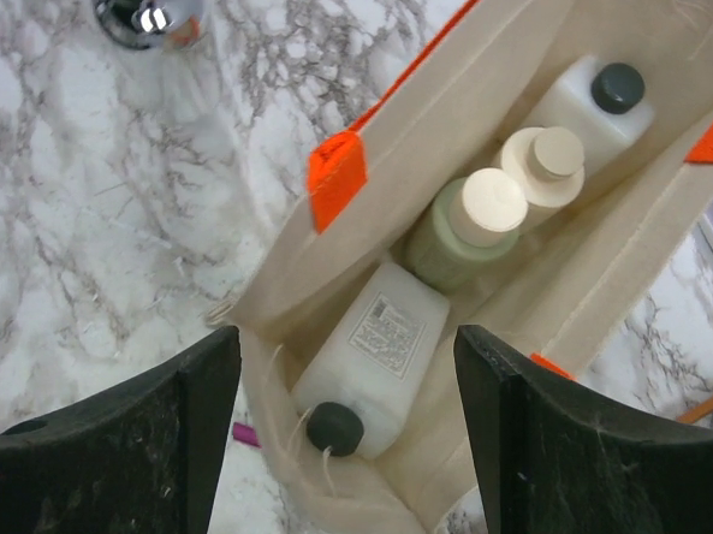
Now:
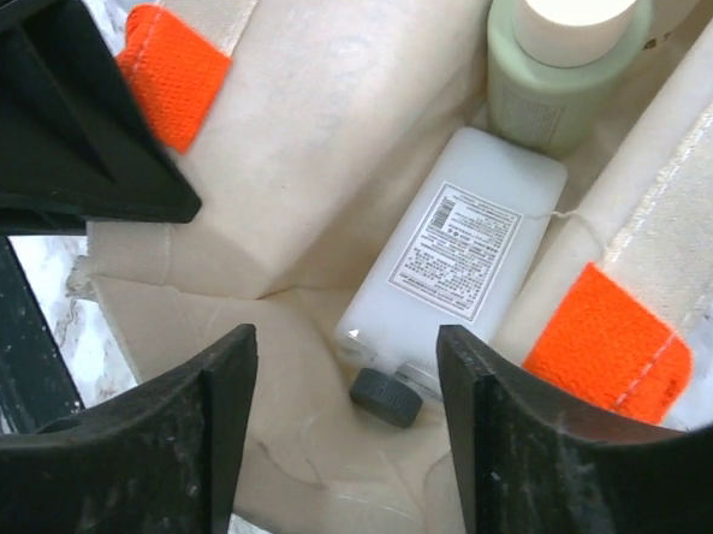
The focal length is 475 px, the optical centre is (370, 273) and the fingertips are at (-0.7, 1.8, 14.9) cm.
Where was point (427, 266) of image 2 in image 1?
[371, 339]
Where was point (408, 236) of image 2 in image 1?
[357, 317]
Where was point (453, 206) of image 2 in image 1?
[386, 306]
